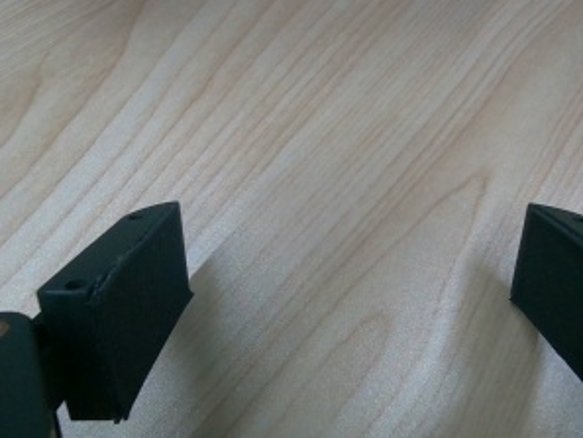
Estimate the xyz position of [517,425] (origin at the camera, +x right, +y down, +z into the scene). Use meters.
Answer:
(0.048, 0.044, 0.086)

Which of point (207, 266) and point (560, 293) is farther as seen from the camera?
point (207, 266)

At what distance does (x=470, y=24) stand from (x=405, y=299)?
9.9 cm

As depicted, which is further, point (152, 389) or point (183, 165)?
point (183, 165)

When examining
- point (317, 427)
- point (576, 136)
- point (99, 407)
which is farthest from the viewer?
point (576, 136)

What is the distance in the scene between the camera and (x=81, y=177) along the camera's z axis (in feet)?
0.393

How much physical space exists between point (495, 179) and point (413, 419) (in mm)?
66

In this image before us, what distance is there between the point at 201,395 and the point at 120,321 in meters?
0.036

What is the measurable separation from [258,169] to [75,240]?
0.050m

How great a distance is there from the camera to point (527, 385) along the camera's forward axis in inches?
3.53

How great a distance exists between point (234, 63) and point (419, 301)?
9.1cm

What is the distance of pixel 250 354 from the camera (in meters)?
0.096

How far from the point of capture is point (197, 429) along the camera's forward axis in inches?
3.55

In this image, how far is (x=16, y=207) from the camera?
0.117 m

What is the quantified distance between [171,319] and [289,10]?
11.2 centimetres

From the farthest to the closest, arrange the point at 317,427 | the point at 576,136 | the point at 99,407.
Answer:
the point at 576,136 > the point at 317,427 > the point at 99,407

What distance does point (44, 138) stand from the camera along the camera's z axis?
126 millimetres

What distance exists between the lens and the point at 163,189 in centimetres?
11.7

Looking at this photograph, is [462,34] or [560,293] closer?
[560,293]

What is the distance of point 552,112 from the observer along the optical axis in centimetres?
12.2

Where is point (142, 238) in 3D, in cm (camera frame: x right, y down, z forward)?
(-2.5, 0.3, 7.4)

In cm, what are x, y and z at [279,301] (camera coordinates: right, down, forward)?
(-0.3, 2.0, 10.1)

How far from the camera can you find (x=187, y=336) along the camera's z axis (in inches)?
3.89
